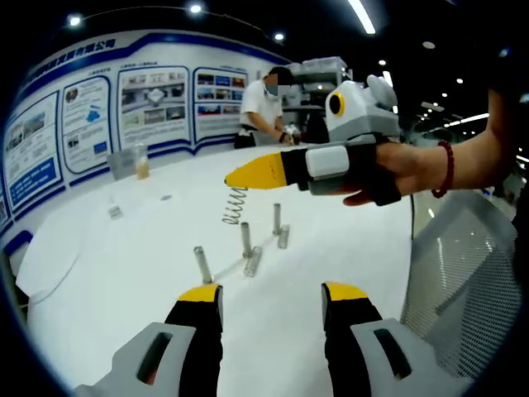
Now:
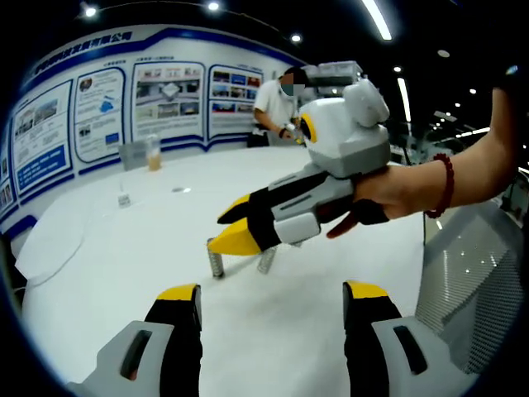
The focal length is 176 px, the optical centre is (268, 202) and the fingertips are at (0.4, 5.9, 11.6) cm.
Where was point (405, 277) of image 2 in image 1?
[394, 268]
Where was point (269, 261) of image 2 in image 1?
[255, 264]
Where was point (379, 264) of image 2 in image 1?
[368, 256]
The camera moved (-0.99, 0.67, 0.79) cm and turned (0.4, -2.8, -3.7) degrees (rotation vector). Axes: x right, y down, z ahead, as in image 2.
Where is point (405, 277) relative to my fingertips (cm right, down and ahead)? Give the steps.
In image 1: (394, 268)
Lens distortion: too large to triangulate
Estimated depth ≈ 18.5 cm
Right of the camera ≈ 20.5 cm
Down from the camera ≈ 11.2 cm
From the fingertips = (right, down, depth) - fingertips = (20.5, 11.2, 18.5) - (0.4, 5.9, 11.6) = (20.1, 5.3, 6.9) cm
Between the fingers? no
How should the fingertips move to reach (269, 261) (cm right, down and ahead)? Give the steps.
In image 1: (255, 264)
Lens distortion: small
With the camera's turn undone = (255, 264) rotated by (-0.4, 2.8, 3.7) degrees = (260, 265)
Parallax in x = 260 - 269 = -9 px, too small to triangulate
Estimated depth ≈ 23.4 cm
Right of the camera ≈ 0.1 cm
Down from the camera ≈ 8.1 cm
From the fingertips = (right, down, depth) - fingertips = (0.1, 8.1, 23.4) - (0.4, 5.9, 11.6) = (-0.3, 2.2, 11.8) cm
Between the fingers? no
